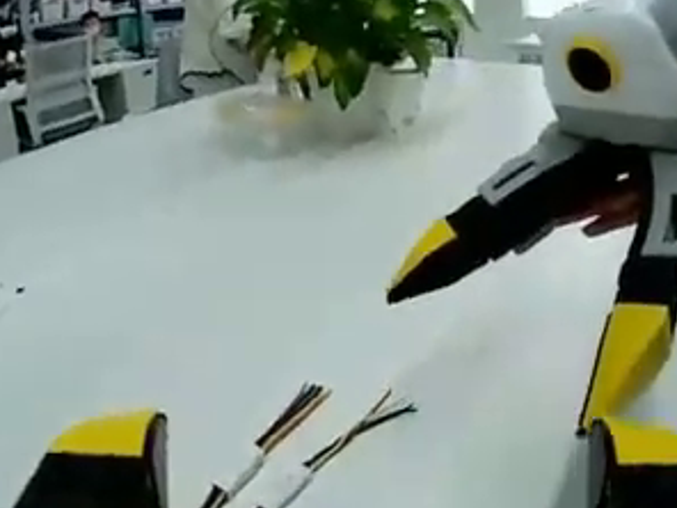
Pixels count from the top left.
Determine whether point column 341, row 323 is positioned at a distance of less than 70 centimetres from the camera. yes
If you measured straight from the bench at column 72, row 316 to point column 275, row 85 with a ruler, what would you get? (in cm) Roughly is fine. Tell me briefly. About 63 centimetres apart.
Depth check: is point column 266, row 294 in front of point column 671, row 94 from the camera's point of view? no
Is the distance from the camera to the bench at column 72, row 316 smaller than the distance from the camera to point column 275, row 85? yes
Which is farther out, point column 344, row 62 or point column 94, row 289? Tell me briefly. point column 344, row 62
